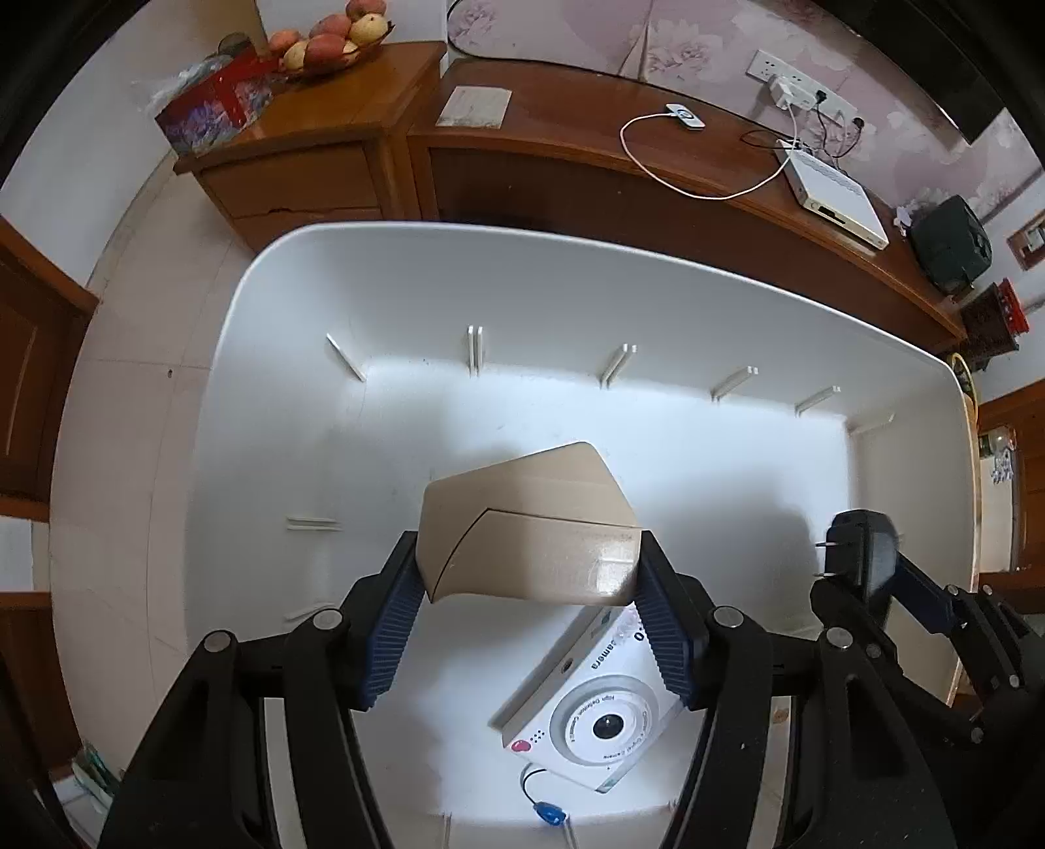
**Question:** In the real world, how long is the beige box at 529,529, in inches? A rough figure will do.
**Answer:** 2 in

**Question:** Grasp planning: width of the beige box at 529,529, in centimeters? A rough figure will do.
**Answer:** 4 cm

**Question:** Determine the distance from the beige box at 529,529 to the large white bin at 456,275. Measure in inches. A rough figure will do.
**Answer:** 3 in

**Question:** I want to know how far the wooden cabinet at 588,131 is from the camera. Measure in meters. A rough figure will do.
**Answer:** 0.59 m

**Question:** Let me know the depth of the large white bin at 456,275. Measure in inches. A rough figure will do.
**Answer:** 4 in

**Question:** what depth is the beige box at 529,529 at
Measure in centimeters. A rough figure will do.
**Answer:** 10 cm

